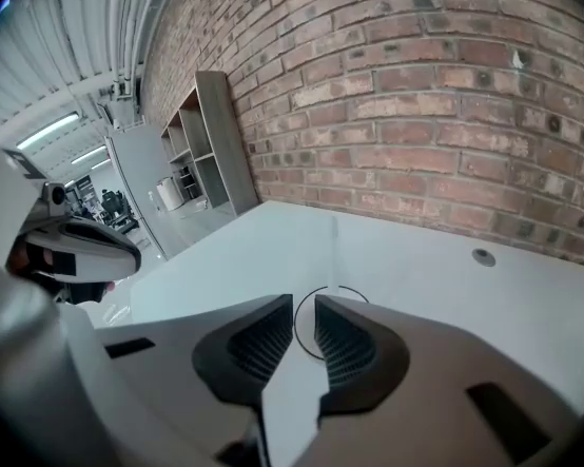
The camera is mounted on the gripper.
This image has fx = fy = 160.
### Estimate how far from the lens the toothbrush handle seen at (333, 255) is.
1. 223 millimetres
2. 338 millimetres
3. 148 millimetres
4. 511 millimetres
2

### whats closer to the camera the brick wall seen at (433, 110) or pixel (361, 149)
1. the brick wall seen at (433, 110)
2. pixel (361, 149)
1

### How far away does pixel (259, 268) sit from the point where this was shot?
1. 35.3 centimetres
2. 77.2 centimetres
1

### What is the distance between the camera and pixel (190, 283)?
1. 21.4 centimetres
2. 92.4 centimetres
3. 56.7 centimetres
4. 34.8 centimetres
4

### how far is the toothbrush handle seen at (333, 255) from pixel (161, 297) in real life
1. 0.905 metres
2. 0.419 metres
2

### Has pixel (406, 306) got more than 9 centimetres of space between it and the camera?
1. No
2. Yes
2

